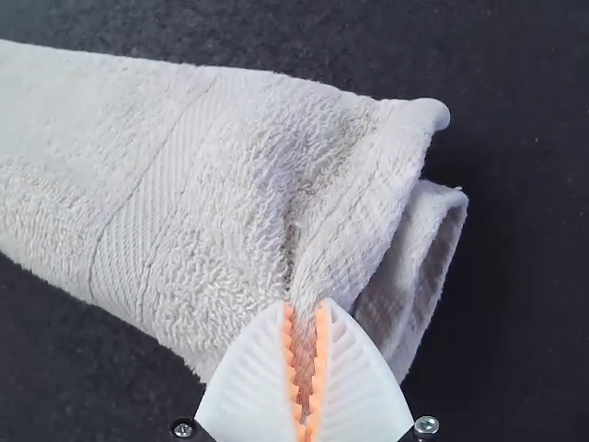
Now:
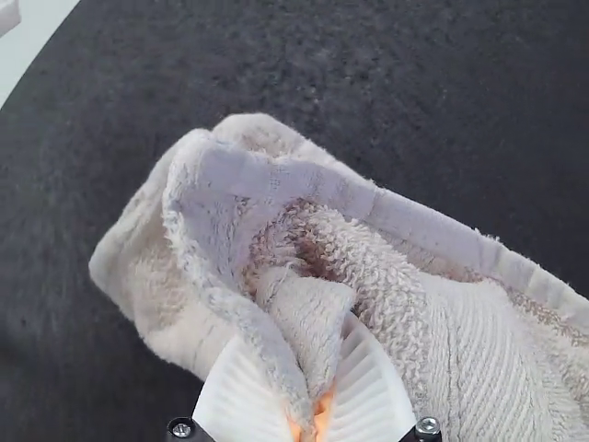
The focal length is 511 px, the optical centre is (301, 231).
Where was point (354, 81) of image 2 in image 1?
out of view
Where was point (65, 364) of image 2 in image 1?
out of view
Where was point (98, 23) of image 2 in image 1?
out of view
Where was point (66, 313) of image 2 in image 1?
out of view
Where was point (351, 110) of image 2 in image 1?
out of view
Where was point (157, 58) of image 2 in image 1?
out of view
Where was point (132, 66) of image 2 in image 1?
out of view
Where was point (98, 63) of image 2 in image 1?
out of view
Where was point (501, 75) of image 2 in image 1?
out of view
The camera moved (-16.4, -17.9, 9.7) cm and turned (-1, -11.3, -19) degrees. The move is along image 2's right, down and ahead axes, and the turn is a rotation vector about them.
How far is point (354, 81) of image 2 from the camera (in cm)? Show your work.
Match in image 1: out of view, so can't triangulate
Depth by eye: about 21.6 cm
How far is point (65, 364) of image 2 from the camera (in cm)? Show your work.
Match in image 1: out of view, so can't triangulate
Depth by eye: about 23.9 cm
